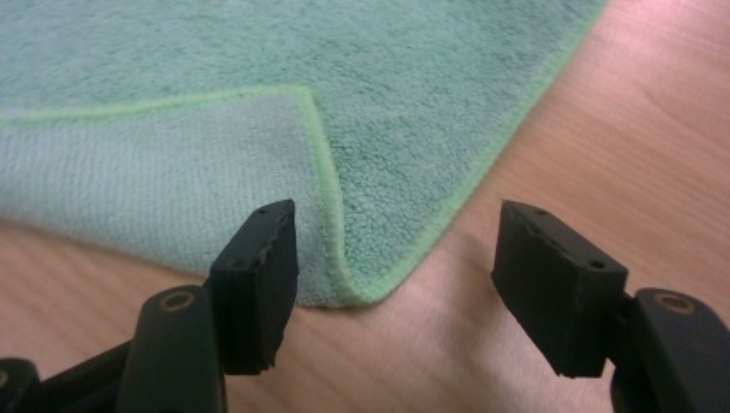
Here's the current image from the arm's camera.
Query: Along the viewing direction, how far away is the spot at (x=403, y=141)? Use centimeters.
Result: 12.8 cm
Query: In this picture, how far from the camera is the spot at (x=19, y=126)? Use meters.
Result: 0.108 m
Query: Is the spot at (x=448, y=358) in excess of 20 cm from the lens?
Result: no
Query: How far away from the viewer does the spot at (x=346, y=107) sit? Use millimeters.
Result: 131 mm
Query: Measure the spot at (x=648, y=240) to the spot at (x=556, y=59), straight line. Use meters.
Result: 0.075 m
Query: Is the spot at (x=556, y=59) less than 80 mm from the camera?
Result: no
